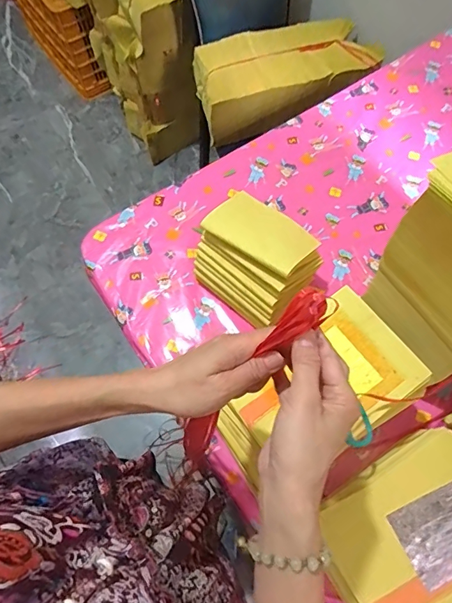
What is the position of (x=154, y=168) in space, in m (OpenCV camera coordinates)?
(-0.282, -0.527, 1.715)

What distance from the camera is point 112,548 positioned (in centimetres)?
31.6

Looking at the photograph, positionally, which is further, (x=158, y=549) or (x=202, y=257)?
(x=202, y=257)

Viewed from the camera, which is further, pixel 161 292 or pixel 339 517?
pixel 161 292

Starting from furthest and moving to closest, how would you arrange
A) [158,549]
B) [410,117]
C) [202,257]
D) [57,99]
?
1. [57,99]
2. [410,117]
3. [202,257]
4. [158,549]

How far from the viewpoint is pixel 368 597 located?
0.51 meters

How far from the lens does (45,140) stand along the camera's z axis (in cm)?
175.3

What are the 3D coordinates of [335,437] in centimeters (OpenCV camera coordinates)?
(7.8, 9.7, 30.9)

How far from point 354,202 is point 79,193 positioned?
1.22 metres

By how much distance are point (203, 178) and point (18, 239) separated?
109.2 centimetres

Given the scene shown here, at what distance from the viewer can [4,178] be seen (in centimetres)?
167.5

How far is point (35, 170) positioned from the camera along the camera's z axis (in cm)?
171.2

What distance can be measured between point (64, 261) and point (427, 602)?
4.701 ft

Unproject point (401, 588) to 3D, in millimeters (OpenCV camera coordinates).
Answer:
(210, 343, 518)

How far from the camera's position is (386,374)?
0.55 meters

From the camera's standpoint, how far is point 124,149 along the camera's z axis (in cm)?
174.3

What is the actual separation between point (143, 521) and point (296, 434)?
222 mm

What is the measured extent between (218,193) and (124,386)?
1.767 feet

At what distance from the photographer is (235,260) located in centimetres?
64.4

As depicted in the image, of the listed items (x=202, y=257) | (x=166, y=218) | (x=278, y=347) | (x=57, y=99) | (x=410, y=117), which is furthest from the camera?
(x=57, y=99)

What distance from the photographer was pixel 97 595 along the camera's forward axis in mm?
267

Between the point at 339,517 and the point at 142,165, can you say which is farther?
the point at 142,165

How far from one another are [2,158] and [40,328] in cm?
72.8
